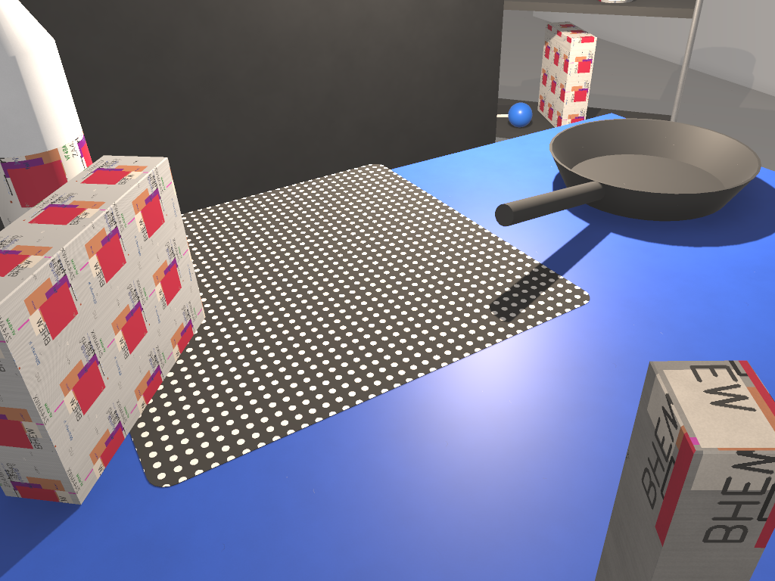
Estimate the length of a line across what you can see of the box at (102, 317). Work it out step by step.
Real size ~ 24.1 cm
Edge pixels: (102, 156), (102, 471)
Size in pixels = 471 - 156 = 315 px
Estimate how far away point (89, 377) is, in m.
0.425
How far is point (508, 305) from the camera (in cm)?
59.7
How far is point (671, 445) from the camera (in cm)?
22.6
